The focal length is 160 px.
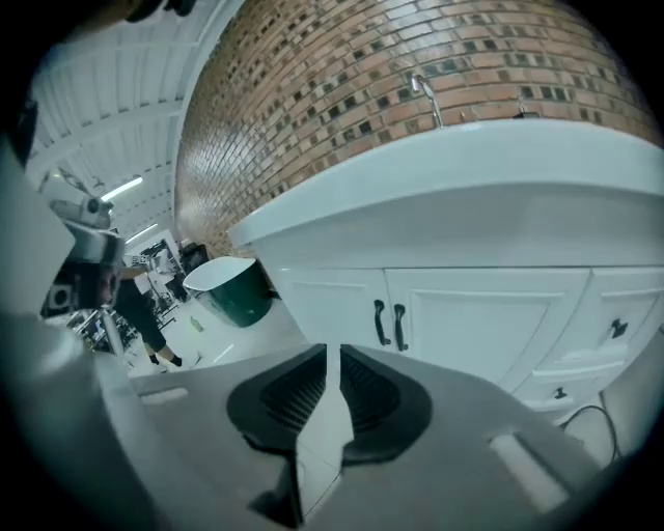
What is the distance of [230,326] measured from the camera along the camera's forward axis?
1465 millimetres

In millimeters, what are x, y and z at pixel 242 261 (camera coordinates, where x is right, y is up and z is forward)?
(-959, 38, 1521)

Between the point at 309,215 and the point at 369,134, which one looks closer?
the point at 309,215

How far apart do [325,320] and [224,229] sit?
175.5 cm

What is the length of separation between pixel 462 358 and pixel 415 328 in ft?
0.381

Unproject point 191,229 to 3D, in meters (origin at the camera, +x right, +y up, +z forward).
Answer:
(-2.938, 0.743, 2.557)

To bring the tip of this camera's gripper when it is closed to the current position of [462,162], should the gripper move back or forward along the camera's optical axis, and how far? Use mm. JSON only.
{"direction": "back", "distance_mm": 25}

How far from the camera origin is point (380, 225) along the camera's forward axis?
0.605ft

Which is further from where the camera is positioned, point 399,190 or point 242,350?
point 242,350

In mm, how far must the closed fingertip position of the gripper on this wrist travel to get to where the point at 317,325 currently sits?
348

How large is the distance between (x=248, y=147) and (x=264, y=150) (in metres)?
0.169

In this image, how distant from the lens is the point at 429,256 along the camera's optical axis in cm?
17.0

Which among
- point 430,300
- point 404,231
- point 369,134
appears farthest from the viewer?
point 369,134

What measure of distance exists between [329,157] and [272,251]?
52.4cm

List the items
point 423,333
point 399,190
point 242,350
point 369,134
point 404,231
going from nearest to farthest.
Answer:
point 399,190, point 404,231, point 423,333, point 369,134, point 242,350

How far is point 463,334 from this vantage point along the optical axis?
0.632ft

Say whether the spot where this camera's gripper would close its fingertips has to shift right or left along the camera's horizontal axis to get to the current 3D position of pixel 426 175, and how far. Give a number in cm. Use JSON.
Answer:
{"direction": "right", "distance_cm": 7.9}

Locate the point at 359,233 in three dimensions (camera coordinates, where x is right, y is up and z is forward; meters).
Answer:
(0.036, 0.043, 0.208)

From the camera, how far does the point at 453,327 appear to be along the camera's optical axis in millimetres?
197

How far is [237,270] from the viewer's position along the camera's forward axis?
4.703 ft

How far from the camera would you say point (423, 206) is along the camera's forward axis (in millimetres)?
144

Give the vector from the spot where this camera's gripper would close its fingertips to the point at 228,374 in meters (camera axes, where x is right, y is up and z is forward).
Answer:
(-0.046, -0.003, -0.045)

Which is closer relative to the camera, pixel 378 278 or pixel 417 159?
pixel 417 159

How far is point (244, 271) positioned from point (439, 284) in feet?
4.545

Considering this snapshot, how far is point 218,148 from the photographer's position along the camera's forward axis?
0.938 meters

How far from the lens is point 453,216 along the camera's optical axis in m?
0.131

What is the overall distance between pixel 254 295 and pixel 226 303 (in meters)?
0.264
